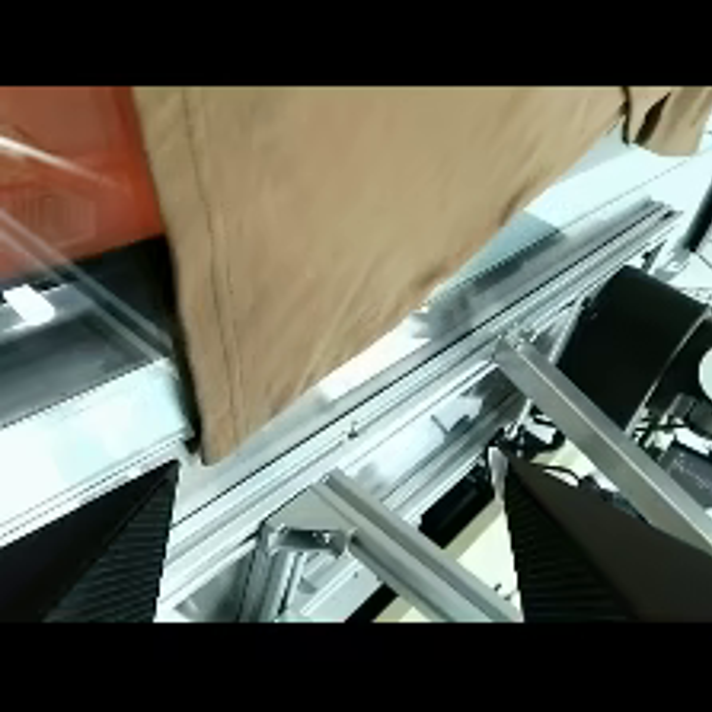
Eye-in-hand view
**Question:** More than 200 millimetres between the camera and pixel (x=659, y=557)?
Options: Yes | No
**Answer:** No

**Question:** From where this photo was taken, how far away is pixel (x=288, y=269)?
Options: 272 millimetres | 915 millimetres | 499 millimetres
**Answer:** 272 millimetres

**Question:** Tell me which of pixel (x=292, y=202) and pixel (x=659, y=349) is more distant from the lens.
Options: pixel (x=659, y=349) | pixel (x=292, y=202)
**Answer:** pixel (x=659, y=349)

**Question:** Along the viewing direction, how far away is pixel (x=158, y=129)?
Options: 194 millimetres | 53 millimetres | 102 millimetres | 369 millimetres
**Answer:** 194 millimetres

